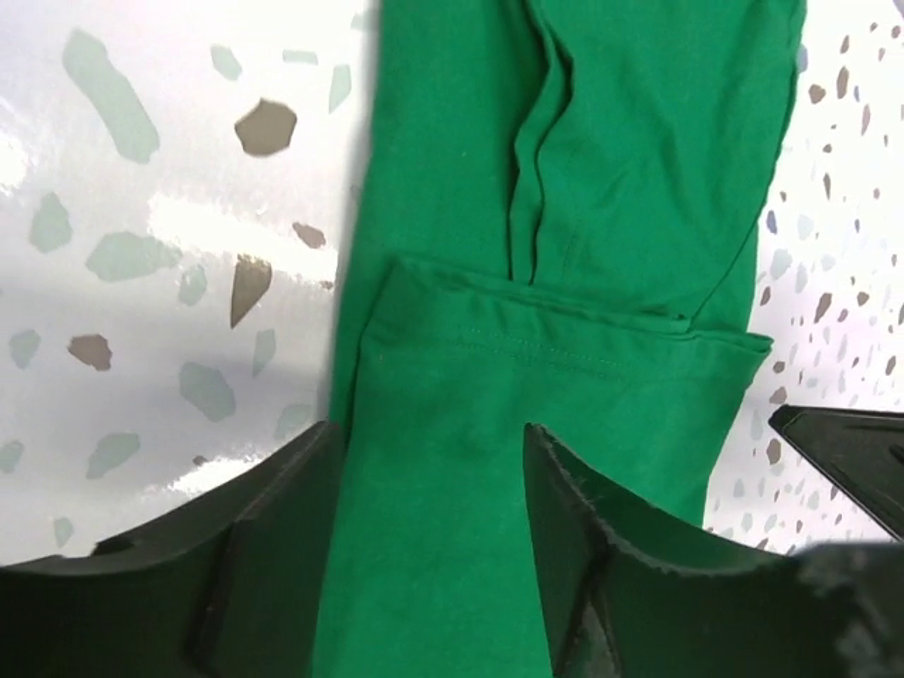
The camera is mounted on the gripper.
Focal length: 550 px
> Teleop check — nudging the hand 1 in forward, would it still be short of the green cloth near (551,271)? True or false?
True
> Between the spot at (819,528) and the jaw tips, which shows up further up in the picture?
The jaw tips
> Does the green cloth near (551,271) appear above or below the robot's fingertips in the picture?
Above
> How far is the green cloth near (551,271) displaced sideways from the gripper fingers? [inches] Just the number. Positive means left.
-1.8
